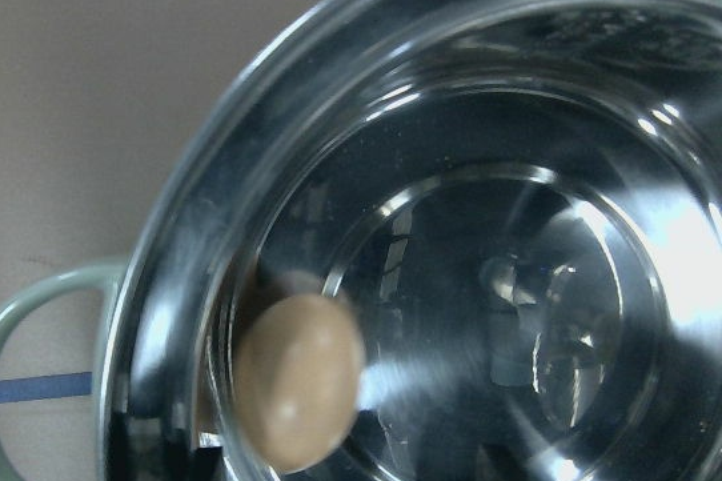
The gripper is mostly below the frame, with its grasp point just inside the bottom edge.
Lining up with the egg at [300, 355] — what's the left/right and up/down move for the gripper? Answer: Left by 0.012 metres, up by 0.023 metres
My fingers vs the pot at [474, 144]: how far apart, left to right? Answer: Right by 0.051 metres
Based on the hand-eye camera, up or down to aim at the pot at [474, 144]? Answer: Up
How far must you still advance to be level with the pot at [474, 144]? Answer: 0.076 metres
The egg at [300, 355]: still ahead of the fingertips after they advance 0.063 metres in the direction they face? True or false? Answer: False
